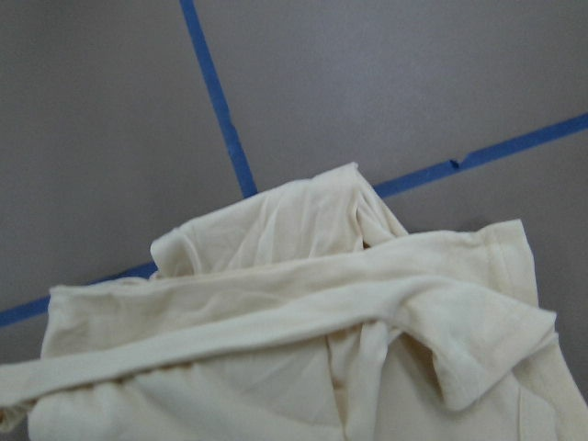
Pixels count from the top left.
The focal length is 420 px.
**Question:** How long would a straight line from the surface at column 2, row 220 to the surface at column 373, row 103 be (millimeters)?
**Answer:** Looks like 267 millimeters.

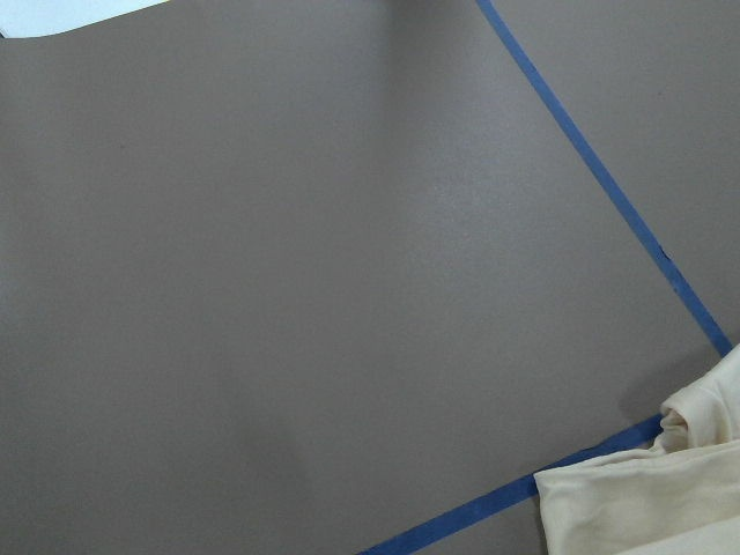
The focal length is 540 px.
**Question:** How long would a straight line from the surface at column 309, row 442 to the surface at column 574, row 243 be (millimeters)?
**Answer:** Looks like 194 millimeters.

